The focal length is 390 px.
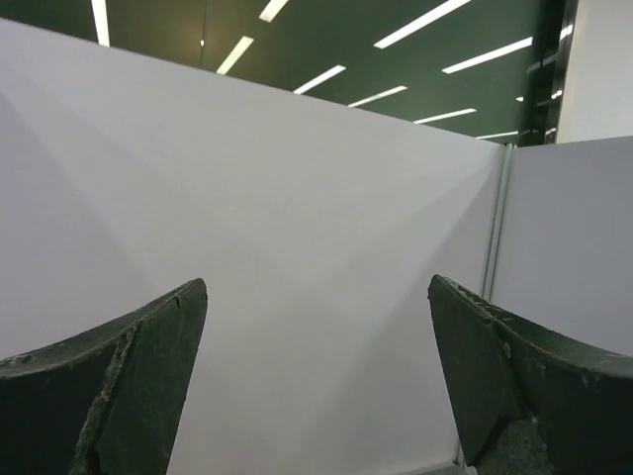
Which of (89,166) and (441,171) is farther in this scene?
(441,171)

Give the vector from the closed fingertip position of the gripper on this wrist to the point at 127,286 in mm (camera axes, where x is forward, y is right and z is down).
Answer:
(592, -374, 73)

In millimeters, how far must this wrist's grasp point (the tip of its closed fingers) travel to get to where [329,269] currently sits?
781

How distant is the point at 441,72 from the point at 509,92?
1.789 ft

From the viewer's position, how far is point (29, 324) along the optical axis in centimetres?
67.8

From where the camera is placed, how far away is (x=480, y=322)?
0.332ft

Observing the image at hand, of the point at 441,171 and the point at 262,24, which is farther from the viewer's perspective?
the point at 262,24

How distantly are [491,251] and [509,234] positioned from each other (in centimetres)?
7.2

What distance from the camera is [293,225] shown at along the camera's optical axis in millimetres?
879

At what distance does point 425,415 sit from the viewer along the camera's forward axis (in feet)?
3.558

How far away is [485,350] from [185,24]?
2532mm

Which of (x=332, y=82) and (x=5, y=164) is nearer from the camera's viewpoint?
(x=5, y=164)

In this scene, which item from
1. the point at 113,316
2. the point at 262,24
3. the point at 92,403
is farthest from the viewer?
the point at 262,24

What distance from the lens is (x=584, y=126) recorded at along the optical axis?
8.243 feet

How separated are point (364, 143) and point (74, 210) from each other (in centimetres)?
62.4

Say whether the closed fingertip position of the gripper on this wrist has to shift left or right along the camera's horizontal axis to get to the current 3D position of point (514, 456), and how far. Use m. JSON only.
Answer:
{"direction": "right", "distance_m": 0.044}

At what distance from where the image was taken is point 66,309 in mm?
700

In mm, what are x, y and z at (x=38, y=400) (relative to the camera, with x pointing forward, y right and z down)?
(63, -46, 26)

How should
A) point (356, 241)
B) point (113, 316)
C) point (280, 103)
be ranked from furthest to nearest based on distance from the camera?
1. point (356, 241)
2. point (280, 103)
3. point (113, 316)

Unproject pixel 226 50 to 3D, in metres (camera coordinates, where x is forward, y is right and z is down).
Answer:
(2.205, -0.551, -1.075)

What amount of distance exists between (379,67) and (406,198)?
156.1 cm

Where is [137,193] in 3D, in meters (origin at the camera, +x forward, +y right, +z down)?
(0.733, -0.350, -0.086)

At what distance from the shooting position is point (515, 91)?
2.563 m

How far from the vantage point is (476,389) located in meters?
0.105

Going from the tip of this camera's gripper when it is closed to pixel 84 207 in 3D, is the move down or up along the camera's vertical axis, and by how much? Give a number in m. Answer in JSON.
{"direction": "up", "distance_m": 0.076}

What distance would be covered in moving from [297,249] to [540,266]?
0.652 m

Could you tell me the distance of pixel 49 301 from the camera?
68.8 cm
